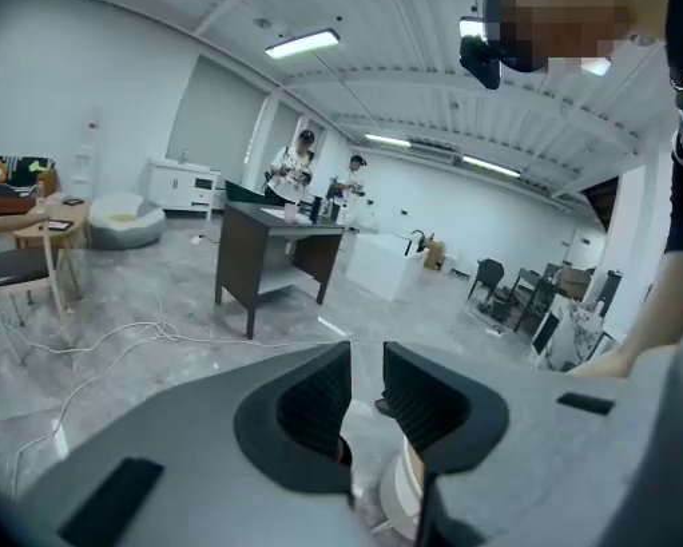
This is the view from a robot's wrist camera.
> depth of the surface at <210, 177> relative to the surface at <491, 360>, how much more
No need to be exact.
Around 1.0 m deeper.
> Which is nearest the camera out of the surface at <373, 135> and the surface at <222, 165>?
That's the surface at <222, 165>.
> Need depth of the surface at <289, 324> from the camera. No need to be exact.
Roughly 1.4 m.
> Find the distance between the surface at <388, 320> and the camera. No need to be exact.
I'd estimate 1.8 m.
